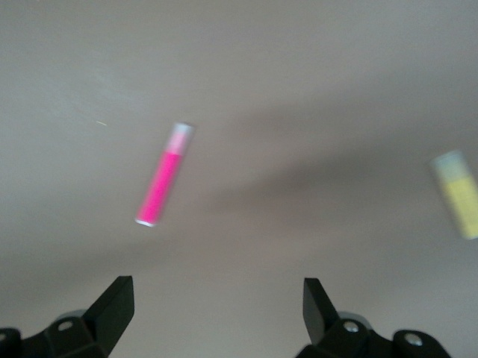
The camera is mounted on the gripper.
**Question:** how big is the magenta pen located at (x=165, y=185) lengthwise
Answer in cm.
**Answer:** About 13.5 centimetres.

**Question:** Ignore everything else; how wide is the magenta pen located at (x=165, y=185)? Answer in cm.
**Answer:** About 2.4 centimetres.

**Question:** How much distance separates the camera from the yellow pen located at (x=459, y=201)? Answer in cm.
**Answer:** About 37.0 centimetres.

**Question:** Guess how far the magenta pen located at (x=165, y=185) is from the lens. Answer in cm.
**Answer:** About 34.4 centimetres.

